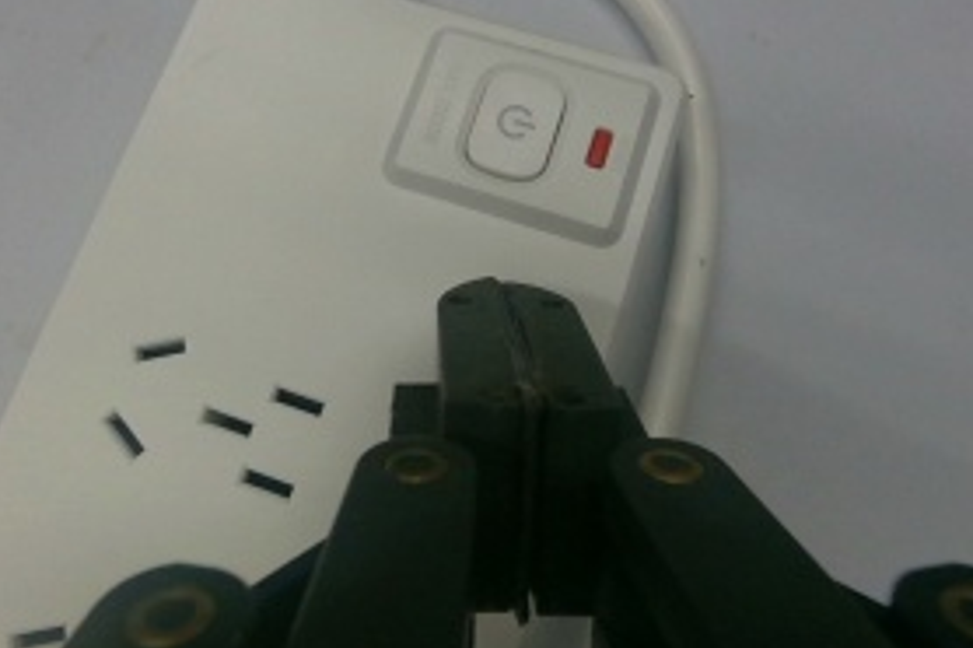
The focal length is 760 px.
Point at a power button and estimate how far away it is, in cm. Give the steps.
Position in the image: (519, 113)
Edge pixels: (477, 112), (554, 136)
Span in pixels = √((554 - 477)² + (136 - 112)²) = 81 px
Physical span ≈ 1.3 cm
Depth = focal length × physical span / span in pixels = 760 × 1.3 / 81 = 12.2 cm
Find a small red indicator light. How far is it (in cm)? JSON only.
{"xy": [600, 141], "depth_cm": 11.9}
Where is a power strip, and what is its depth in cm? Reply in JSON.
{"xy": [390, 152], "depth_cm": 12.2}
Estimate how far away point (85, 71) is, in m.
0.158
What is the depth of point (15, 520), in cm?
11.2
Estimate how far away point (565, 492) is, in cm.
7.5
